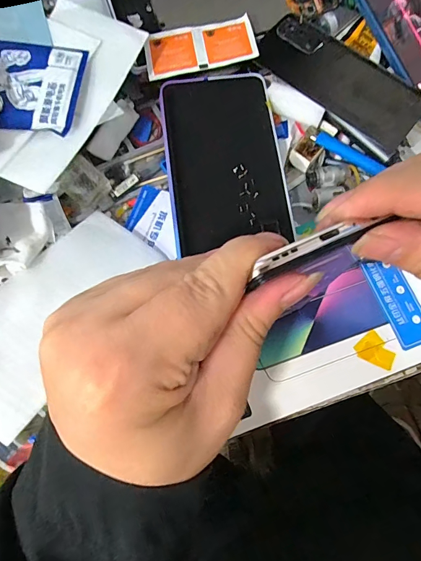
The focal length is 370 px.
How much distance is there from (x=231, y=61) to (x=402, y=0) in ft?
0.55

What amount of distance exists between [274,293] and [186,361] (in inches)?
1.77

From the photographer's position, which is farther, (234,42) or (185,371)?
(234,42)

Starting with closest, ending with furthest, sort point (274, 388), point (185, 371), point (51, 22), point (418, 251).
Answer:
point (185, 371) < point (418, 251) < point (274, 388) < point (51, 22)

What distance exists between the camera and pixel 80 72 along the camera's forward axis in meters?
0.30

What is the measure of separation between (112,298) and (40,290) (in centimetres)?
16.9

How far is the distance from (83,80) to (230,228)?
168 millimetres

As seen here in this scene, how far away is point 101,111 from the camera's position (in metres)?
0.30

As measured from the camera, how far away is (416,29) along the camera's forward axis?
344 mm

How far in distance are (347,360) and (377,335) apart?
3.1cm

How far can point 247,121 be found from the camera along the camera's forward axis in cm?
33.2

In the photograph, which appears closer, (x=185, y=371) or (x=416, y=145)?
(x=185, y=371)

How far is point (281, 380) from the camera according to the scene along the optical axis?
279mm

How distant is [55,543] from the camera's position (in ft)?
0.42

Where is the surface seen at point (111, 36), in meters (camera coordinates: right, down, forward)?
(-0.083, -0.206, 0.315)

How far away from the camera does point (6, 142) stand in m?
0.28

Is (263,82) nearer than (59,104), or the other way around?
(59,104)

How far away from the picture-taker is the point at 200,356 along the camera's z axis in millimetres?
124

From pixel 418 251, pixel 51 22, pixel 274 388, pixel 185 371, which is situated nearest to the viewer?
pixel 185 371

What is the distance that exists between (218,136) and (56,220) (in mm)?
159

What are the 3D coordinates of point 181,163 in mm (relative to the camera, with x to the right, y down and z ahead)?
(-25, -101, 324)

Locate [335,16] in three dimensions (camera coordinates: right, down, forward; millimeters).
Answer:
(120, -253, 360)

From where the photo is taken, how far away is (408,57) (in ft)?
1.13
